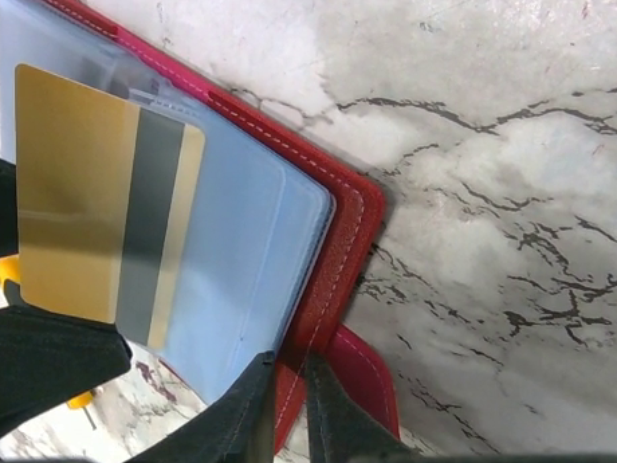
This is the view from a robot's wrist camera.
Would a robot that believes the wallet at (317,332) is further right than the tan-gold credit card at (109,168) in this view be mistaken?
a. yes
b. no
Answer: b
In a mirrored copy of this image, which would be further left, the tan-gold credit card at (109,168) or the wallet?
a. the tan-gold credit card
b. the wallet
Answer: b
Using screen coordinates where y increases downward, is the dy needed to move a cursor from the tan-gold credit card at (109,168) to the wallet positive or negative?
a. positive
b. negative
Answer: a
